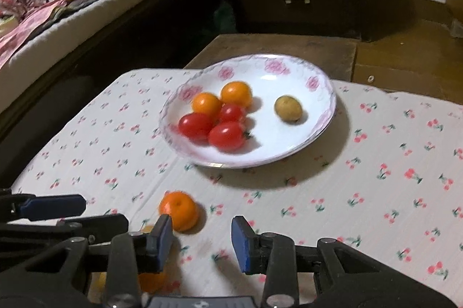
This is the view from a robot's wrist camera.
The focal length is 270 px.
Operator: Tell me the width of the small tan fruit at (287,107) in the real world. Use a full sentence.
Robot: The small tan fruit at (287,107) is roughly 2.9 cm across.
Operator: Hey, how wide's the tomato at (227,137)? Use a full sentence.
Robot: The physical width of the tomato at (227,137) comes out to 3.6 cm.
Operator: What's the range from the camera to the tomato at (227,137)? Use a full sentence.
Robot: Along the camera's viewing axis, the tomato at (227,137) is 24.8 cm out.
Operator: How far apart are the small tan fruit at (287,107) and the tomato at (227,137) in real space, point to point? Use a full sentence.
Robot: Between the small tan fruit at (287,107) and the tomato at (227,137), the distance is 6.7 cm.
